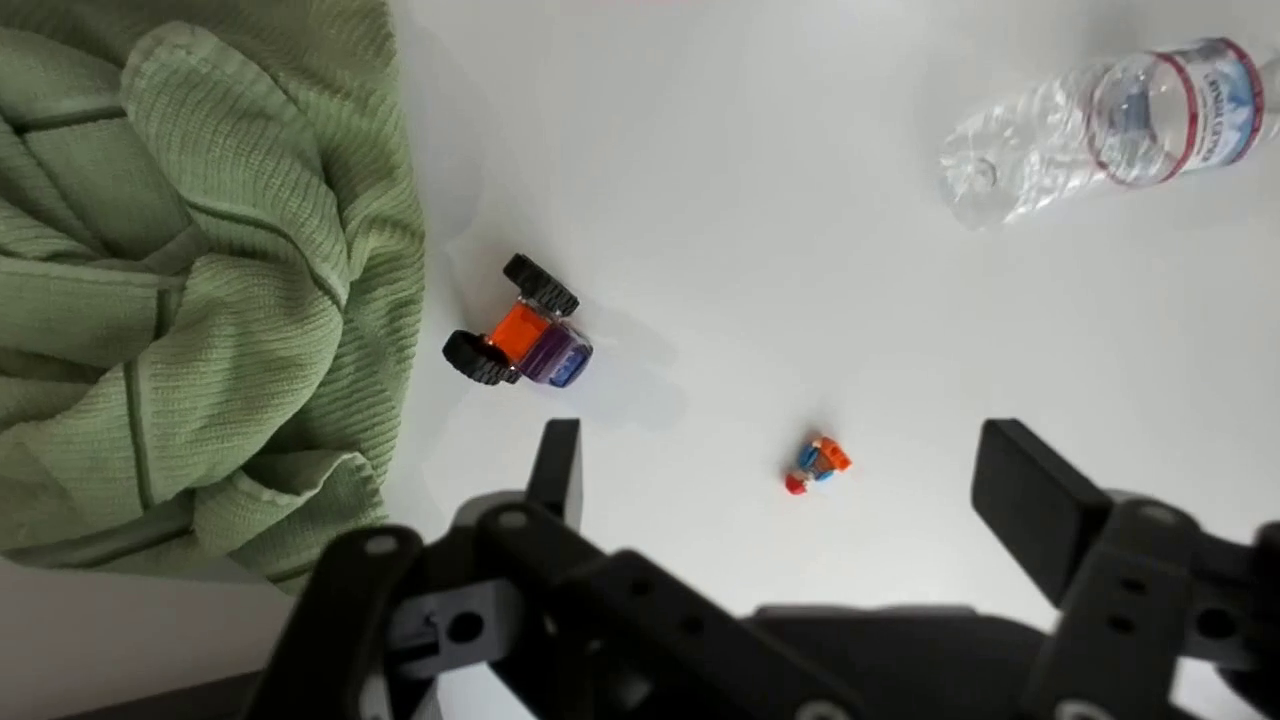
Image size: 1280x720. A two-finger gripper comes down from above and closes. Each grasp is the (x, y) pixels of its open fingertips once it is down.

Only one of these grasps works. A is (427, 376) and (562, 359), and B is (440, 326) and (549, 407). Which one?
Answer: B

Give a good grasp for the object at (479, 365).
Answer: [[419, 340], [605, 333]]

